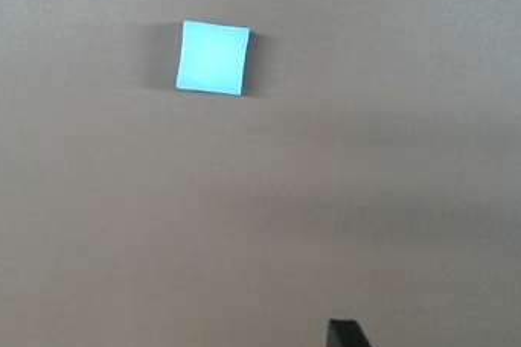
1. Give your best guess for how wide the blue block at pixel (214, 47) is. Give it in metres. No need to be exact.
A gripper closing on the blue block at pixel (214, 47) needs an opening of about 0.06 metres.
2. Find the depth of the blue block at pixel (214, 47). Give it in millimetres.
From where the picture was taken, the blue block at pixel (214, 47) is about 536 millimetres away.
